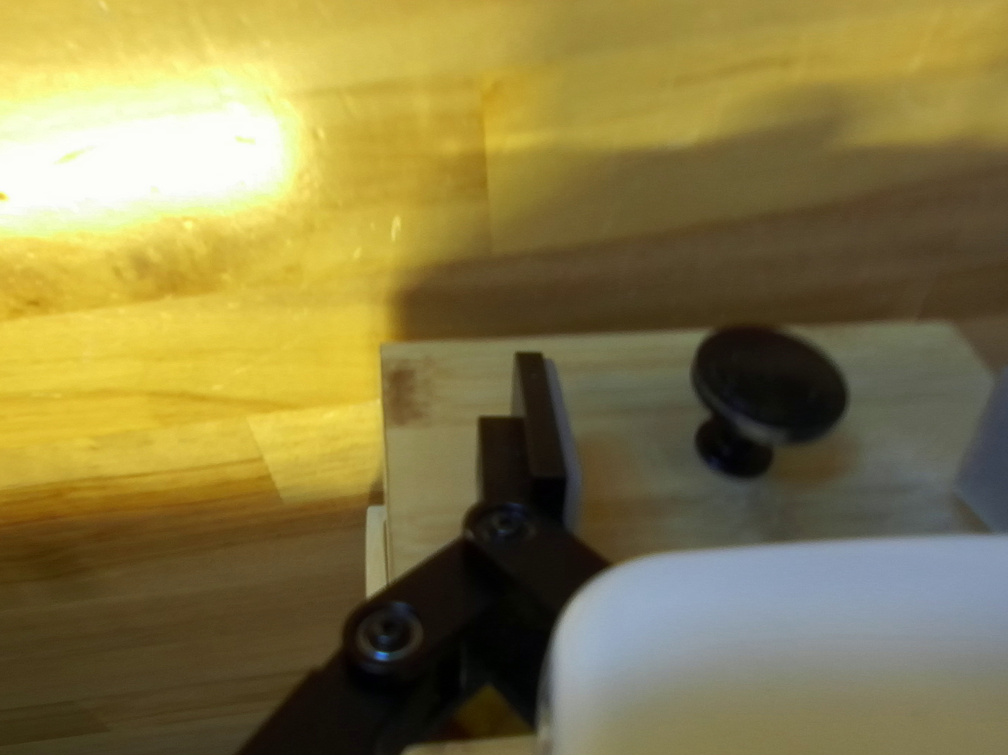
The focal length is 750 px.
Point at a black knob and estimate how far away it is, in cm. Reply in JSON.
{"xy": [768, 386], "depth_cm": 14.9}
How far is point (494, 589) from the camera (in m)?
0.10
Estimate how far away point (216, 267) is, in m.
0.18
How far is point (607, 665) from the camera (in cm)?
6.7
